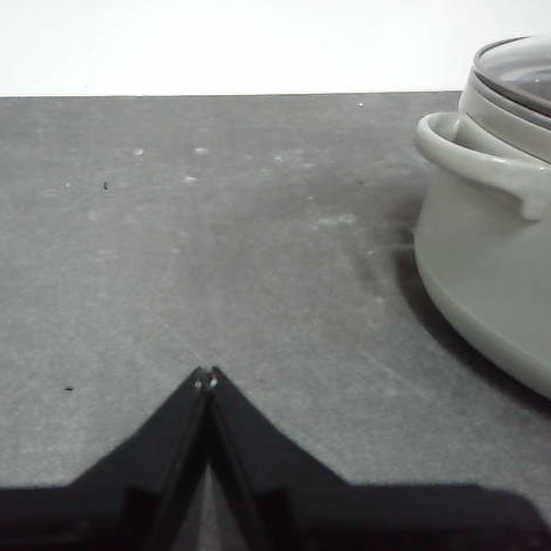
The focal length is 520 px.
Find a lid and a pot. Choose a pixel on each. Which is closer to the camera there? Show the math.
Lid: pixel (526, 70), depth ≈ 32.4 cm
Pot: pixel (492, 228), depth ≈ 24.8 cm
Comparison: 24.8 < 32.4
Answer: pot
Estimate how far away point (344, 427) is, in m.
0.256
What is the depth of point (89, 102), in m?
0.677
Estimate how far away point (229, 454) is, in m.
0.089
